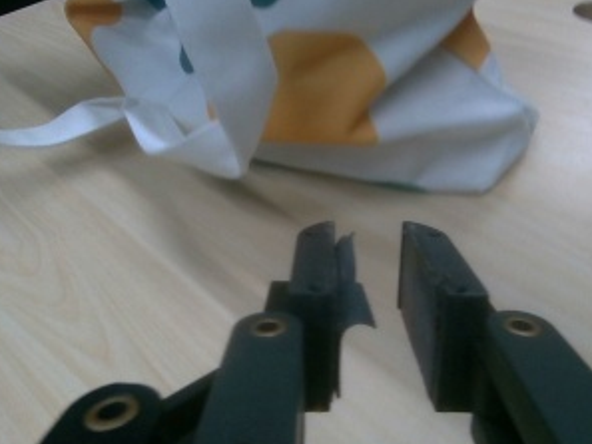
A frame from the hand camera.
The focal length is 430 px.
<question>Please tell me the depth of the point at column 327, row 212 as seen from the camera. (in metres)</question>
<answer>Its depth is about 0.235 metres.</answer>
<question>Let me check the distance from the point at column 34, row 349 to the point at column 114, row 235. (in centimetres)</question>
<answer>Straight line: 6.8 centimetres.</answer>
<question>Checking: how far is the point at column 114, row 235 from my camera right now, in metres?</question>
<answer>The point at column 114, row 235 sits about 0.246 metres away.</answer>
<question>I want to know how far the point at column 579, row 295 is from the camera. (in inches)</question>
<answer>Around 7.0 inches.</answer>
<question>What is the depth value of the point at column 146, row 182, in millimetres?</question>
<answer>Somewhere near 276 millimetres.</answer>
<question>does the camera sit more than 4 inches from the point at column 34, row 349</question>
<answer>Yes.</answer>
